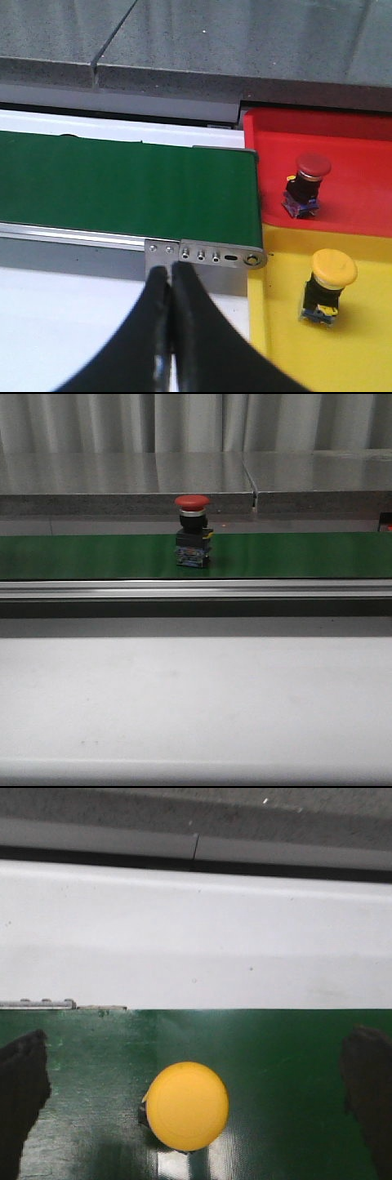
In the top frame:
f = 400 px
Question: How far does the camera sit from pixel <262, 186>? I need it in inches. Spell it out.
Answer: twenty-one inches

Question: Does the camera see the yellow tray at pixel <390, 327> from a shorter distance than the red tray at pixel <366, 147>?
Answer: yes

Question: camera to pixel <220, 54> distance pls
I need it in inches. Spell it out.
Answer: twenty-five inches

Question: What's the range from the camera to pixel <306, 234>? I need it in inches. Spell it out.
Answer: eighteen inches

Question: Is pixel <217, 188> nearer to the point the photo was taken from than pixel <196, 367>?
Answer: no

Question: How far is pixel <133, 65> from me, looking through this camera? I need it in inches. Spell it out.
Answer: twenty-three inches

Question: From the camera, how far is pixel <344, 199>? I need it in inches. Spell it out.
Answer: twenty-one inches

Question: How far does pixel <133, 65> sit from pixel <217, 188>? I need it in inches. Spell it out.
Answer: ten inches

